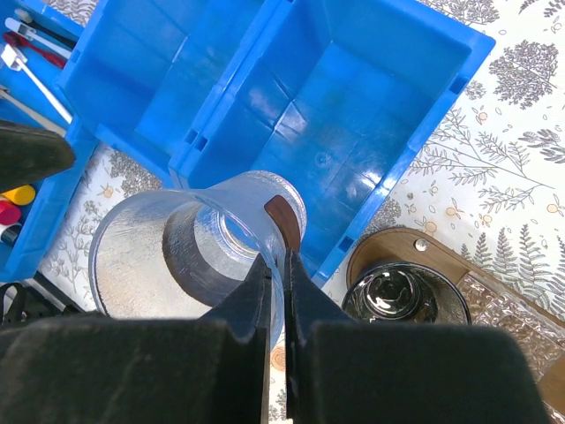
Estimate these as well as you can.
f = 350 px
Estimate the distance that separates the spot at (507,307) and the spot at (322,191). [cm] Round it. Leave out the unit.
20

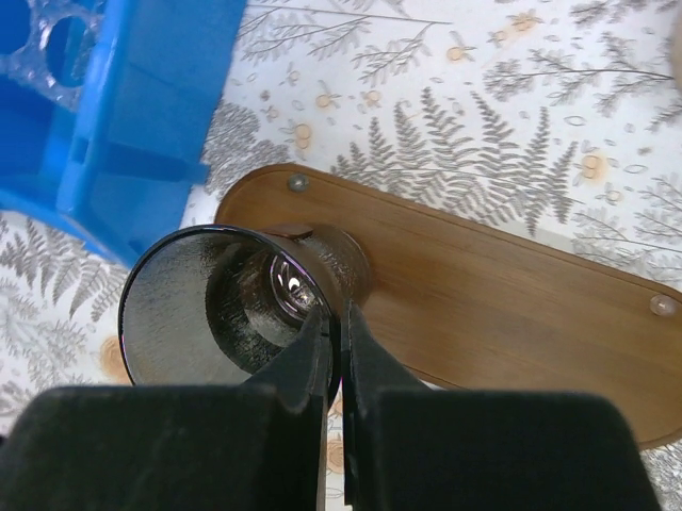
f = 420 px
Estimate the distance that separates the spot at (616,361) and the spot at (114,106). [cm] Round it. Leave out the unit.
29

